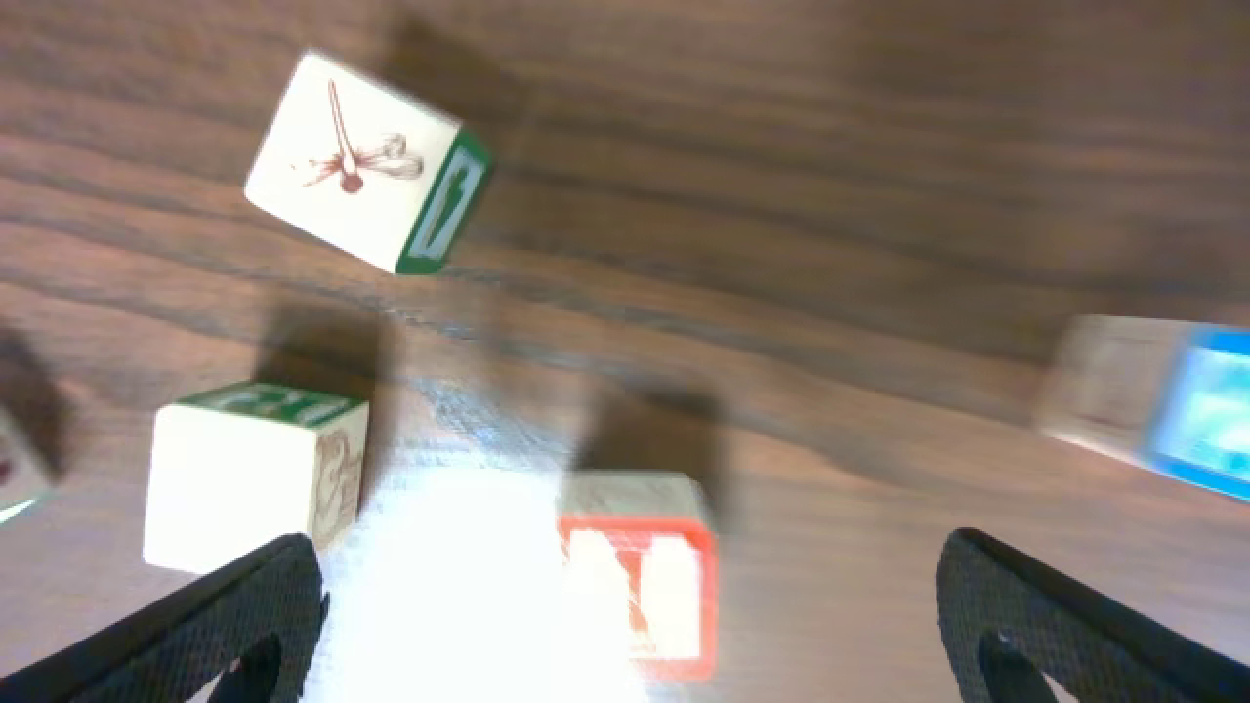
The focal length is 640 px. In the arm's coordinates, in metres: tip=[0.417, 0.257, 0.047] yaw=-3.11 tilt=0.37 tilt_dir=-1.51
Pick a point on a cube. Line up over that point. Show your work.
Cube: pixel (635, 520)
Going straight down, the gripper lands at: (619, 524)
Error right in the picture ≈ 0.003 m
Error up in the picture ≈ 0.001 m
Picture right, in the arm's axes = (cos(yaw), sin(yaw)) = (cos(-3.11), sin(-3.11)) = (-1.000, -0.032)
Picture up, in the arm's axes = (-sin(yaw), cos(yaw)) = (0.032, -1.000)
Move = error right × picture right + error up × picture up = 0.003 × (-1.000, -0.032) + 0.001 × (0.032, -1.000) = (-0.003, -0.001) m
Target = tip + move = (0.417, 0.257) + (-0.003, -0.001) = (0.414, 0.256) m
Length of the move = √((-0.003)² + (-0.001)²) = 0.003 m
Lined up before the move (within 0.02 m)? 0.003 < 0.02, so yes
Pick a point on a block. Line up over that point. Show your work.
Block: pixel (372, 168)
Going straight down, the gripper lands at: (619, 524)
Error right in the picture ≈ -0.046 m
Error up in the picture ≈ 0.066 m
Picture right, in the arm's axes = (cos(yaw), sin(yaw)) = (cos(-3.11), sin(-3.11)) = (-1.000, -0.032)
Picture up, in the arm's axes = (-sin(yaw), cos(yaw)) = (0.032, -1.000)
Move = error right × picture right + error up × picture up = -0.046 × (-1.000, -0.032) + 0.066 × (0.032, -1.000) = (0.048, -0.065) m
Target = tip + move = (0.417, 0.257) + (0.048, -0.065) = (0.465, 0.192) m
Length of the move = √(0.048² + (-0.065)²) = 0.081 m
Lined up before the move (within 0.02 m)? 0.081 ≥ 0.02, so no
